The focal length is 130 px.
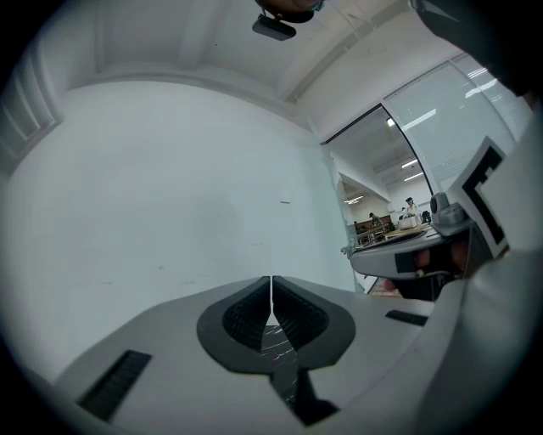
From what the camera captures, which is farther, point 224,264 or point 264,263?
point 264,263

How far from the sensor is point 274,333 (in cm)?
45.8

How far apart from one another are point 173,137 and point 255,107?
903 mm

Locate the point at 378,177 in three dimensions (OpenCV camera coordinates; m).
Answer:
(5.044, -1.761, 4.818)

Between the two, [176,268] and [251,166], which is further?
[251,166]

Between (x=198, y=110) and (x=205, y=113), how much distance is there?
62 millimetres

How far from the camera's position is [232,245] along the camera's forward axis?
2.144ft

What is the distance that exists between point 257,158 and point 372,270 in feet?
3.134

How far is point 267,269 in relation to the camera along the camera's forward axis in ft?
2.371

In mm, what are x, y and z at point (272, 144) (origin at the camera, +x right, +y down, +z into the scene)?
(18, -621, 1039)

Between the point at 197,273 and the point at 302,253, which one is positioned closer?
the point at 197,273

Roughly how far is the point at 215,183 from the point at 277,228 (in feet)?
1.546

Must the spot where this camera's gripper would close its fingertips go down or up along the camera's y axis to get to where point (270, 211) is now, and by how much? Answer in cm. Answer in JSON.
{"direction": "up", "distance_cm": 7.8}

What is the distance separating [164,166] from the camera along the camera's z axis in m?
0.539

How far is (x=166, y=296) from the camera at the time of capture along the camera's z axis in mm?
418

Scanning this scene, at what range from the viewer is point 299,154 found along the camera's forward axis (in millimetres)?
1222

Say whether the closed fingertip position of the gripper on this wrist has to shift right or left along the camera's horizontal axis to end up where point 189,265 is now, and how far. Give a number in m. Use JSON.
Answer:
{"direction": "left", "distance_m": 0.384}

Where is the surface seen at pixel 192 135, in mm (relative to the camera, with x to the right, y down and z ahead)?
(-496, -507, 658)

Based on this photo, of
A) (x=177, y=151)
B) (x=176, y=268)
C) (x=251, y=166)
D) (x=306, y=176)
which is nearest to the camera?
(x=176, y=268)

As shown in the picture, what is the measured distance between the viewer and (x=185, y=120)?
2.126 ft

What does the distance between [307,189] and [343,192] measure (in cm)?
73.2

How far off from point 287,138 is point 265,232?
39.23 inches

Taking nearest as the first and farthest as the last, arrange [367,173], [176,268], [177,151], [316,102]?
[176,268] < [177,151] < [316,102] < [367,173]

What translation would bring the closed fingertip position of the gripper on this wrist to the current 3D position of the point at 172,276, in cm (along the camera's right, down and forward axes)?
(-44.7, 22.0, 35.0)

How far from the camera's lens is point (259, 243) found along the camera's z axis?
29.12 inches

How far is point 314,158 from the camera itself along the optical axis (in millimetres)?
1378

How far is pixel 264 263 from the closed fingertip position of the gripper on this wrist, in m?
0.654
